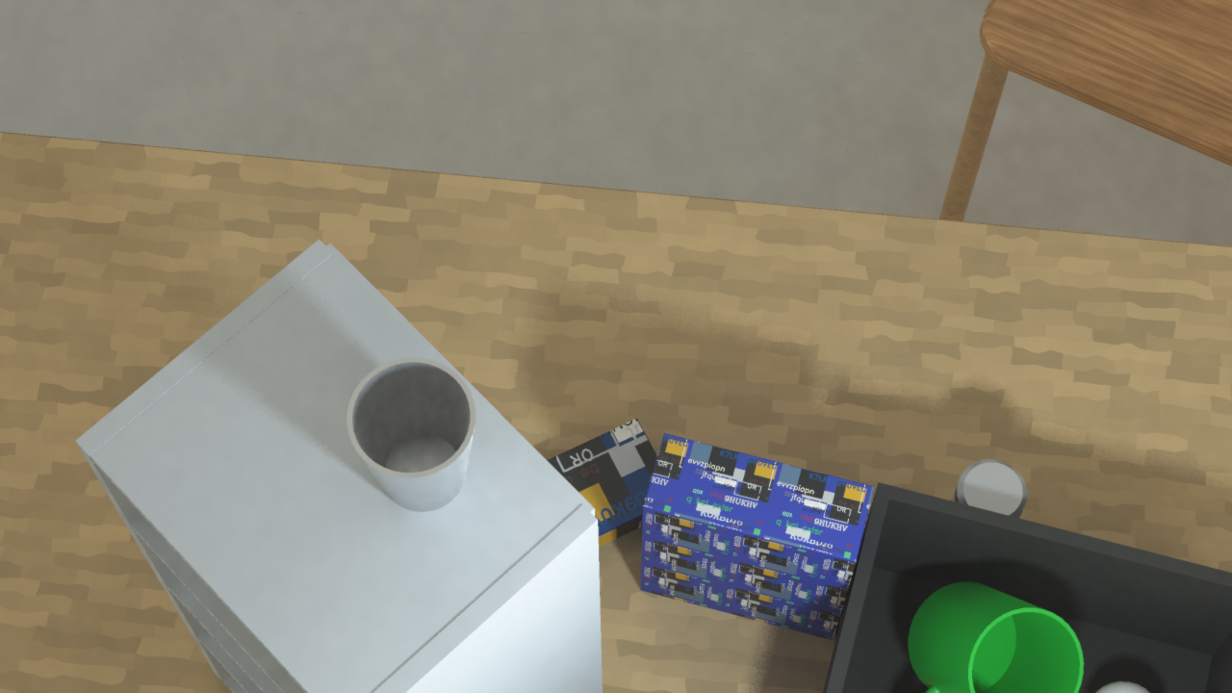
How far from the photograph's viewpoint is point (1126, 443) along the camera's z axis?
2.007m

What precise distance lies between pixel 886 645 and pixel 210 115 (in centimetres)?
133.9

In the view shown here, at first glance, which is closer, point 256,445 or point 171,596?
point 256,445

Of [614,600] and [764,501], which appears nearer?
[764,501]

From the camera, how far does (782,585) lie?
72.73 inches

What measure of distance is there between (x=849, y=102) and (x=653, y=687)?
1.201 metres

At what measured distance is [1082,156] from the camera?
2933 millimetres

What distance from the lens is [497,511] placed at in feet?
4.663

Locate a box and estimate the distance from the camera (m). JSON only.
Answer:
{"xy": [751, 535], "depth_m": 1.759}

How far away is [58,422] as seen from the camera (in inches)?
79.35

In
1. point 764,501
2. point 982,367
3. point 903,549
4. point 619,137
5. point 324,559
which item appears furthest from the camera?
point 619,137

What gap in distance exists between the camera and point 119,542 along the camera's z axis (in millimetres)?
1976

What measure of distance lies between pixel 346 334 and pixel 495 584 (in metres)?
0.181

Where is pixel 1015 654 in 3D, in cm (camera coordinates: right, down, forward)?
(30.4, 23.4, 186.7)

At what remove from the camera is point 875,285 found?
6.760ft

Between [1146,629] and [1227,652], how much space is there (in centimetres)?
7.4

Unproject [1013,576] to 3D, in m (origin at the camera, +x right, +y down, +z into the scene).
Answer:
(0.307, 0.177, 1.891)

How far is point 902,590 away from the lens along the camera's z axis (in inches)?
77.04
